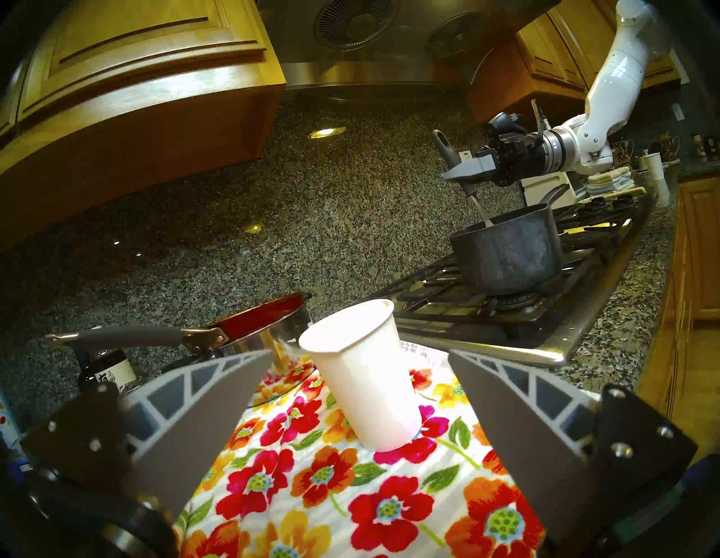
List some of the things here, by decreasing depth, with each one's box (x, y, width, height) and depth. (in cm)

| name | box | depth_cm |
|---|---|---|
| folded towel stack | [587, 166, 47, 29] | 88.6 |
| dark metal pot | [44, 292, 268, 114] | 37.6 |
| dark metal pot | [449, 184, 121, 112] | 32.2 |
| gas stove | [363, 194, 288, 174] | 26.9 |
| floral cloth | [174, 343, 370, 215] | 21.2 |
| white paper cup | [298, 299, 123, 152] | 18.4 |

